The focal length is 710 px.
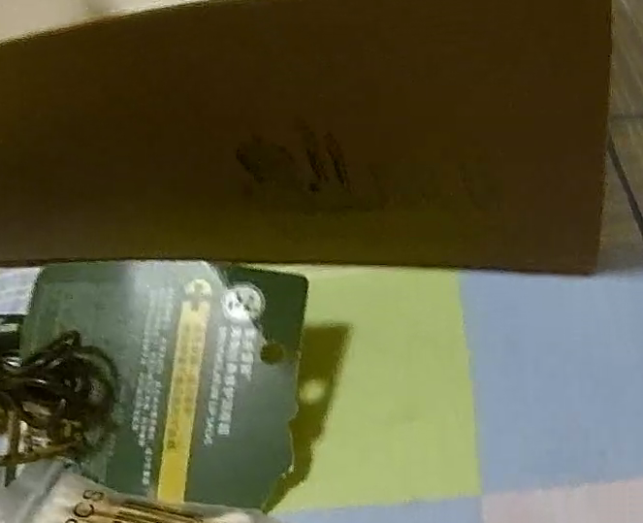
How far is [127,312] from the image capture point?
9.47 inches

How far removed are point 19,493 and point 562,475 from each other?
0.546 ft

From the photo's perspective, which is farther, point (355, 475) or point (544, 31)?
point (355, 475)

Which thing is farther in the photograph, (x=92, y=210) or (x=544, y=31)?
(x=92, y=210)

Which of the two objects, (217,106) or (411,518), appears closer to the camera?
(411,518)

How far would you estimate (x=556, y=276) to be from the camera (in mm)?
250

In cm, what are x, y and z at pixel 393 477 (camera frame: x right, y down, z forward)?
(2.2, 6.5, 21.1)

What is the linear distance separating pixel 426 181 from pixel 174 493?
127 mm

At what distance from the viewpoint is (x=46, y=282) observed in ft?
0.84

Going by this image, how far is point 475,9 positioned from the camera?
179 mm

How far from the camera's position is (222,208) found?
0.863ft

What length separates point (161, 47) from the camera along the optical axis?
8.25 inches

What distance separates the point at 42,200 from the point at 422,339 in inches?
6.36

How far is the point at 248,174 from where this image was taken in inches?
9.73

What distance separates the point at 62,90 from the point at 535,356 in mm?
180

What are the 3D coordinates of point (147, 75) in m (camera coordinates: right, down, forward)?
(-0.053, -0.060, 0.219)

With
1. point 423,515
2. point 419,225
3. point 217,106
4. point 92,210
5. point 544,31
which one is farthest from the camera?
point 92,210

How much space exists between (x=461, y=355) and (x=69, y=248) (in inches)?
6.93

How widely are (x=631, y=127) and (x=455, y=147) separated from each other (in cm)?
12.6

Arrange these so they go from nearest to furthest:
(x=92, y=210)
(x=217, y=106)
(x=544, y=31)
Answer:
(x=544, y=31), (x=217, y=106), (x=92, y=210)

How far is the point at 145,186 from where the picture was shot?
26.2cm

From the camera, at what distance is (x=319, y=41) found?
0.20 m

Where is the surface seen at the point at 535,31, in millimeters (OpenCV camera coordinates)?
(56, -62, 179)
